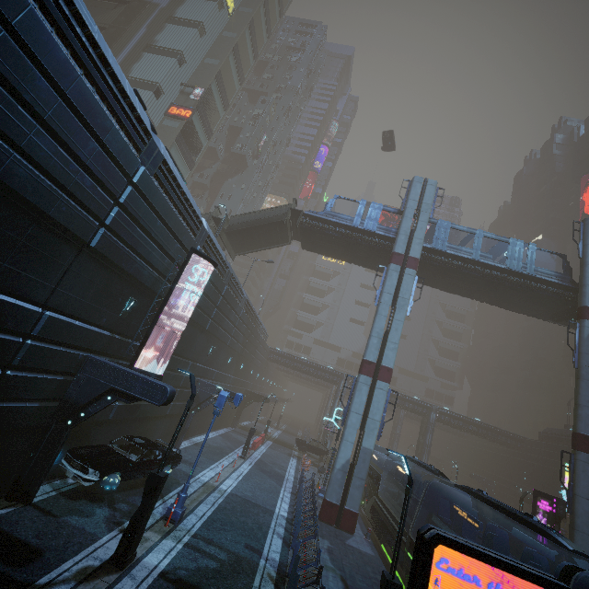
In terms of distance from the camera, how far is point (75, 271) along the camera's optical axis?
9820mm

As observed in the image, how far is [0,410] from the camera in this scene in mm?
8602

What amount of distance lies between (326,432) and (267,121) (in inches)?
2253

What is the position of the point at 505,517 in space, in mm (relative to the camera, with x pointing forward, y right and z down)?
(22781, 16338, 17264)

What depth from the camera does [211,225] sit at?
2716cm

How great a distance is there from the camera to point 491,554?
16.1 feet

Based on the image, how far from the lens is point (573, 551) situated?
7.56 meters

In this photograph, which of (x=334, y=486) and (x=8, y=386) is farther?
(x=334, y=486)

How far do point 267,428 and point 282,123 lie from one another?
58.1 m

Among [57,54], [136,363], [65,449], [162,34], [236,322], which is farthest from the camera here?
[162,34]

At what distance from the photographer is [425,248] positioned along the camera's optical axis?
2470cm

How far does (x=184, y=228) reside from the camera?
14.6 m

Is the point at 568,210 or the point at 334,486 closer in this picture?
the point at 334,486

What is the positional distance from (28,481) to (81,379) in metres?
3.48

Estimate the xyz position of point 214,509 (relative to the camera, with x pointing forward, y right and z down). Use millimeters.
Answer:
(14281, -3860, 10421)

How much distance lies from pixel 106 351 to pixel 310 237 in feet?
65.9

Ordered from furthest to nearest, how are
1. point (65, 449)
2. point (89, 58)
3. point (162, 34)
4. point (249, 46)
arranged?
1. point (249, 46)
2. point (162, 34)
3. point (65, 449)
4. point (89, 58)

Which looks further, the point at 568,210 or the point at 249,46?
the point at 568,210

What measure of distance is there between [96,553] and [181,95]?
45.7 metres

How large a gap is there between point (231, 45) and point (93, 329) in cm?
4745

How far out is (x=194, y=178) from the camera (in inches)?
2191

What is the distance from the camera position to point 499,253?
27.9m

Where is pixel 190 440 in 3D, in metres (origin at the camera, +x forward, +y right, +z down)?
(24.75, -8.70, 12.26)
